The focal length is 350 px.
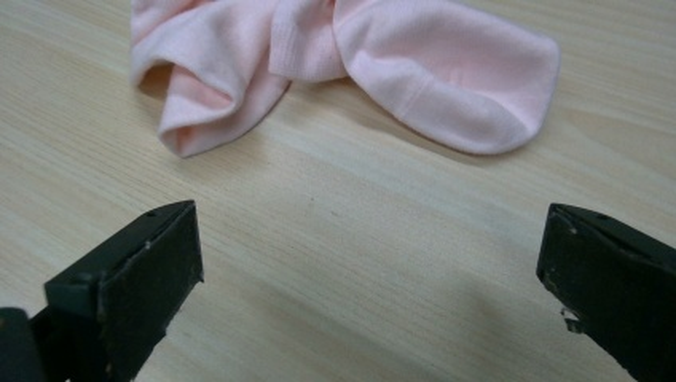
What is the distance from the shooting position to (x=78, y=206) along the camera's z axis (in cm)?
13.6

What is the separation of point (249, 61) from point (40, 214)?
0.102 meters

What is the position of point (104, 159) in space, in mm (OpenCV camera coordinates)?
(-98, -13, 145)

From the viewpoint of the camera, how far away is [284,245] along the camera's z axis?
4.92 inches

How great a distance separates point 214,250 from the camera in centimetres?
12.5

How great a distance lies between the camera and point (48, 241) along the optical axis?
12.9cm

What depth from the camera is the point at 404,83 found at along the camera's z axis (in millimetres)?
131

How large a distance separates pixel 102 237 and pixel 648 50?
0.247m

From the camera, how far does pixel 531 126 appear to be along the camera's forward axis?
13.2 cm

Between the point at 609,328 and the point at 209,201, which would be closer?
the point at 609,328

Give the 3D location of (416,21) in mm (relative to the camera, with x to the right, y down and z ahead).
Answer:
(30, -65, 132)

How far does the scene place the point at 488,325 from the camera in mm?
110

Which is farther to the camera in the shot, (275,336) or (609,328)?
(275,336)

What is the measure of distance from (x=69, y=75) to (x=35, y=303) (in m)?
0.111

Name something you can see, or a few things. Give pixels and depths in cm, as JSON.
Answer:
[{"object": "pink sock", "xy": [348, 62], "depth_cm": 13.9}]

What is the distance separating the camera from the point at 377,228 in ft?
0.415

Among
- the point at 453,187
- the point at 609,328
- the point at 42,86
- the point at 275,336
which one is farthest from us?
the point at 42,86

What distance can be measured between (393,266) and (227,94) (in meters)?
0.091
